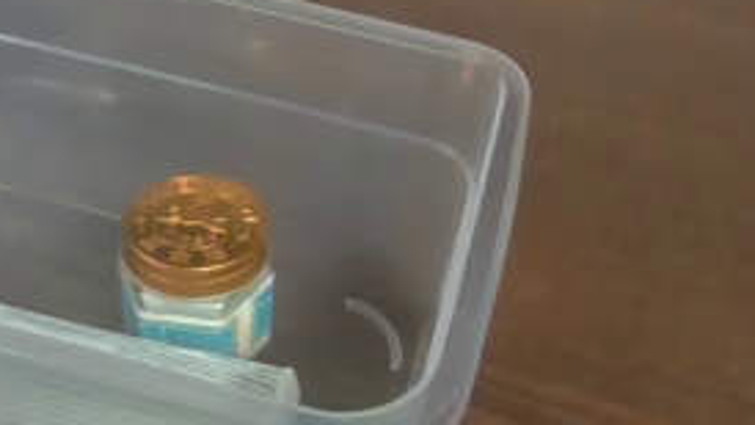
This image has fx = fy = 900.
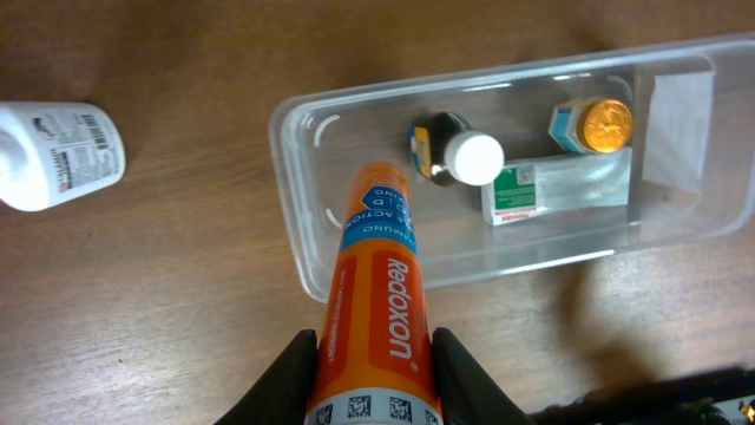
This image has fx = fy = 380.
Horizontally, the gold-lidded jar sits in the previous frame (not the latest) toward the left.
